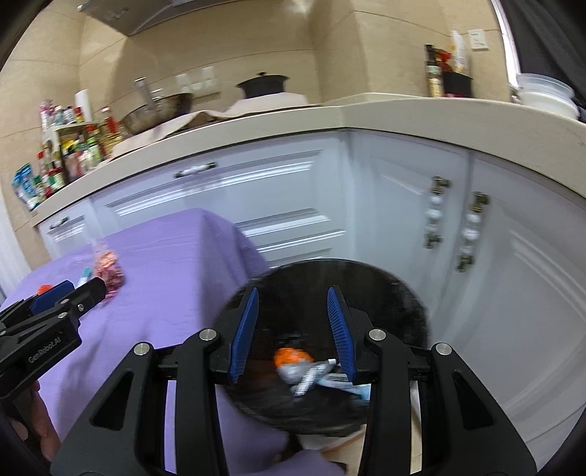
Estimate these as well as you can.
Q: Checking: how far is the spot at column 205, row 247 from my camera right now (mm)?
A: The spot at column 205, row 247 sits about 336 mm away.
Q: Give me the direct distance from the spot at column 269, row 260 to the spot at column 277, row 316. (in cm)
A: 34.5 cm
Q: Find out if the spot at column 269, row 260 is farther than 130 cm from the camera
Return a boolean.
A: false
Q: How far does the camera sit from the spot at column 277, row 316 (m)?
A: It's roughly 0.370 m from the lens.
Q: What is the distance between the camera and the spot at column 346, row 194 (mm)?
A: About 648 mm.
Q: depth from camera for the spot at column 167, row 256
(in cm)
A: The camera is 29.3 cm from the spot at column 167, row 256.
